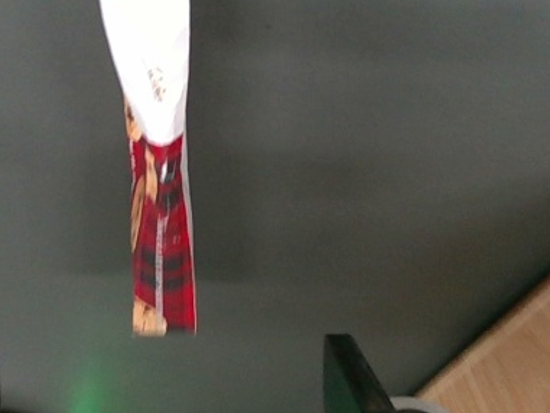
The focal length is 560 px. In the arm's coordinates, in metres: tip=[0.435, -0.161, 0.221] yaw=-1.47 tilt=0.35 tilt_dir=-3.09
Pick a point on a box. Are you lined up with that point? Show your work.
Box: pixel (159, 124)
Spot straight below the gripper: (175, 139)
Offset right in the picture ≈ -0.007 m
Offset up in the picture ≈ 0.008 m
Picture right, in the arm's axes = (cos(yaw), sin(yaw)) = (cos(-1.47), sin(-1.47)) = (0.101, -0.995)
Picture up, in the arm's axes = (-sin(yaw), cos(yaw)) = (0.995, 0.101)
Move = offset right * picture right + offset up * picture up = -0.007 * (0.101, -0.995) + 0.008 * (0.995, 0.101) = (0.007, 0.008) m
New position = tip + move = (0.435, -0.161) + (0.007, 0.008) = (0.442, -0.153) m
Length of the move = sqrt(0.007^2 + 0.008^2) = 0.011 m
Lined up (within 0.02 m)? 0.011 < 0.02, so yes
